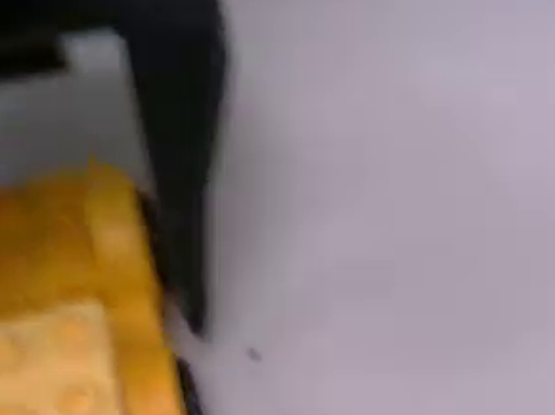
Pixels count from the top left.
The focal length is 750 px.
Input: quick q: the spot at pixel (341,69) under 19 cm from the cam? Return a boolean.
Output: false
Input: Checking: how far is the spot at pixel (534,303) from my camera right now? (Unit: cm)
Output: 20.5 cm
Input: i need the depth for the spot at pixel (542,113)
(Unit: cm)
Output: 23.6 cm
